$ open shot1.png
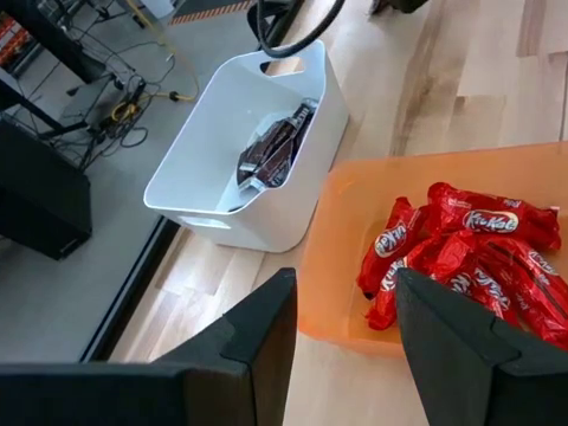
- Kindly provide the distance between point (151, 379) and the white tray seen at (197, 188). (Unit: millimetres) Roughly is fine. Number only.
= 379
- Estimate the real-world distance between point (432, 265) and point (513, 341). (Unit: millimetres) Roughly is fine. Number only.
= 195
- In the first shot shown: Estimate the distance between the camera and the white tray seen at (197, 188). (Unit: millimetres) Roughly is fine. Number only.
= 405
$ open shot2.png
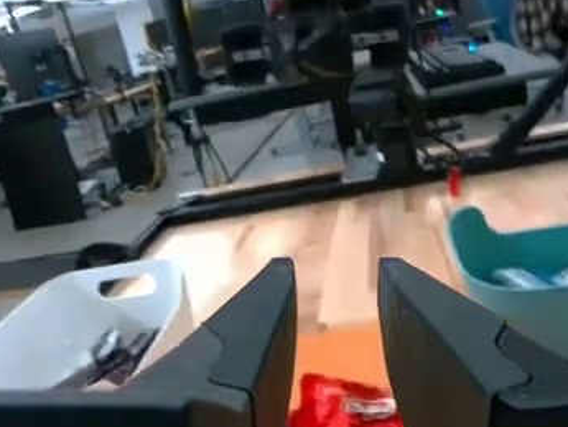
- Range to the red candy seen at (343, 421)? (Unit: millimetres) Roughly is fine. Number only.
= 294
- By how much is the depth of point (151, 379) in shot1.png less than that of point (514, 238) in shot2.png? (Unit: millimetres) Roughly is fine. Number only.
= 395
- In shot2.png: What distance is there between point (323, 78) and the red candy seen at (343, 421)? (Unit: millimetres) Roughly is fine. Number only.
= 313
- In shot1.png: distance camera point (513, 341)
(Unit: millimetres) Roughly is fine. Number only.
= 61
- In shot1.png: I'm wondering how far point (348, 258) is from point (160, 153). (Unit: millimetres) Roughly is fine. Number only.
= 2289
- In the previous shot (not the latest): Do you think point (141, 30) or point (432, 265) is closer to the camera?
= point (432, 265)
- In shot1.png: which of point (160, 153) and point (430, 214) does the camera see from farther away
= point (160, 153)
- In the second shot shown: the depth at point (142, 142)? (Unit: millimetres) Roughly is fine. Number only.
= 4778
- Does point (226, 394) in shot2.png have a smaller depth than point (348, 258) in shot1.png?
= Yes.
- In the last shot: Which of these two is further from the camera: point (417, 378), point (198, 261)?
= point (198, 261)
